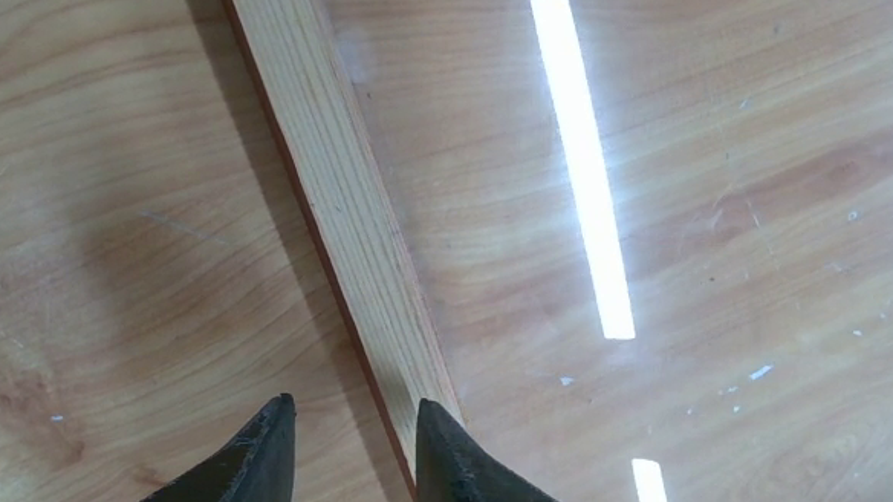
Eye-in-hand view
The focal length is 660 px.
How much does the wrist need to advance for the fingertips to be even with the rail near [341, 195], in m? 0.044 m
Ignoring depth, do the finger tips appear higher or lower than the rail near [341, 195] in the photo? Lower
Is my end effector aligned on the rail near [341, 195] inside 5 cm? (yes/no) Yes
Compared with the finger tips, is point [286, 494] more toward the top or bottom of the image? Bottom
